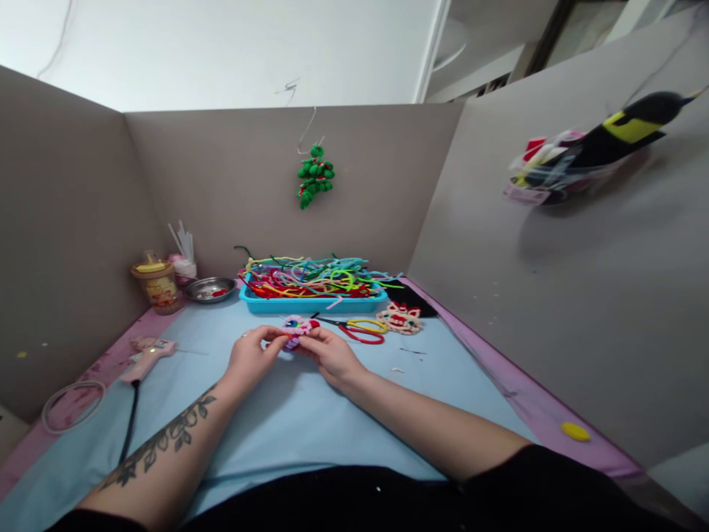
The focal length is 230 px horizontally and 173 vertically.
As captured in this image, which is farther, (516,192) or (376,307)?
(376,307)

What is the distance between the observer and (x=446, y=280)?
27.71 inches

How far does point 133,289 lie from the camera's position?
0.413 metres

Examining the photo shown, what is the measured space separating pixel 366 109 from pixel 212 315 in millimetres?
797

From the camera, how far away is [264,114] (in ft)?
1.620

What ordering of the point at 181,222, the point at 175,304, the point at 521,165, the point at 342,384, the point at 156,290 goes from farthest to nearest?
the point at 181,222, the point at 175,304, the point at 156,290, the point at 521,165, the point at 342,384

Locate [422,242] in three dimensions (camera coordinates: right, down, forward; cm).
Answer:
(19.1, -9.3, 80.0)

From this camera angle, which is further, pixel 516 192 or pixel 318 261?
pixel 318 261

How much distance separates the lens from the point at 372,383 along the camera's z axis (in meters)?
0.341

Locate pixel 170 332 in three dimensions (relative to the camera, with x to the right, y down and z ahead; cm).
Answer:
(-40.1, 20.0, 42.4)

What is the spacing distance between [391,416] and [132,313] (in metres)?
0.568

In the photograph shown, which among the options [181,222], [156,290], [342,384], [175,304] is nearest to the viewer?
[342,384]

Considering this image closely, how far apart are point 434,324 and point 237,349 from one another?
470 mm

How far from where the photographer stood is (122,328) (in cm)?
38.5

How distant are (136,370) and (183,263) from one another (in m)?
0.375

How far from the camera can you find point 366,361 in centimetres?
46.5

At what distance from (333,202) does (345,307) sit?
15.66 inches

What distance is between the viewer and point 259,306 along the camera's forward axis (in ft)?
1.801

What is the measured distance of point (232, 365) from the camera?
0.296 metres

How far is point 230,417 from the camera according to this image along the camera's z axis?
0.271 metres

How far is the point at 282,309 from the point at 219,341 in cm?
18.4

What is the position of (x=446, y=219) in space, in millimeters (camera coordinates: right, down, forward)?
(220, -158, 694)

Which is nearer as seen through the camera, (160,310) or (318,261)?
(160,310)
